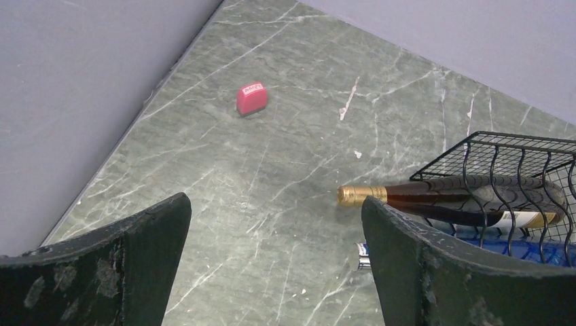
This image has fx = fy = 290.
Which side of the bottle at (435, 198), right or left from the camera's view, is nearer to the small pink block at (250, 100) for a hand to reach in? Left
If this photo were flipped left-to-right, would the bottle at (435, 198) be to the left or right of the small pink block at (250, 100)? Left
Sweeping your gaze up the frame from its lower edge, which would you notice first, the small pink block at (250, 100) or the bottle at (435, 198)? The bottle
